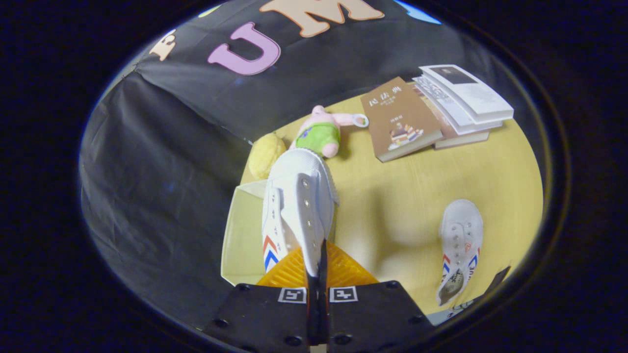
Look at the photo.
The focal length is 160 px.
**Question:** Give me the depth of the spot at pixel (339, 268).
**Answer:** Depth: 10 cm.

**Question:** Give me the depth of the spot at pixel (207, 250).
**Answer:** Depth: 60 cm.

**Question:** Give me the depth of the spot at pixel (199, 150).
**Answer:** Depth: 68 cm.

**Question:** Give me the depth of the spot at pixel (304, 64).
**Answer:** Depth: 48 cm.

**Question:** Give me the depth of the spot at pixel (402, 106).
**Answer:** Depth: 32 cm.

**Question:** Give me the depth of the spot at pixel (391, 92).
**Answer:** Depth: 36 cm.

